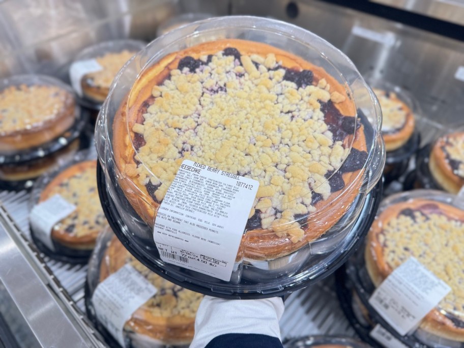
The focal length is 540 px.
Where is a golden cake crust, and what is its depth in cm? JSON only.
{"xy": [253, 237], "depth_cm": 49.4}
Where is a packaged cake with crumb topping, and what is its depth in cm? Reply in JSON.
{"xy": [240, 153], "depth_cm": 52.0}
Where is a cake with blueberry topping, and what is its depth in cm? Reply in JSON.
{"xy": [244, 137], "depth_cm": 53.0}
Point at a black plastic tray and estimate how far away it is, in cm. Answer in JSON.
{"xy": [290, 288], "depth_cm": 53.2}
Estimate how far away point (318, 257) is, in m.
0.552
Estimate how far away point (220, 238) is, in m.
0.475
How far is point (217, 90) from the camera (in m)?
0.563
